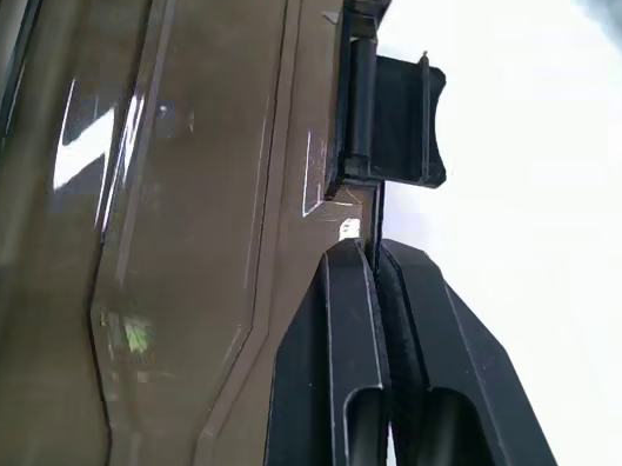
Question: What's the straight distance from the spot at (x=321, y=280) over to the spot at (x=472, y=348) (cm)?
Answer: 2.6 centimetres

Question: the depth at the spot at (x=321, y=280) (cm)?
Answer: 7.9 centimetres

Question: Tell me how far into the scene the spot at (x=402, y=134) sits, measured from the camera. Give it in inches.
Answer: 4.2 inches

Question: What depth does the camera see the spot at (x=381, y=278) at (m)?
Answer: 0.082 metres

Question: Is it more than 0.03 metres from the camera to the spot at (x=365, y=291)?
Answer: Yes

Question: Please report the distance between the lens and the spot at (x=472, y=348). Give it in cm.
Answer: 6.5 centimetres

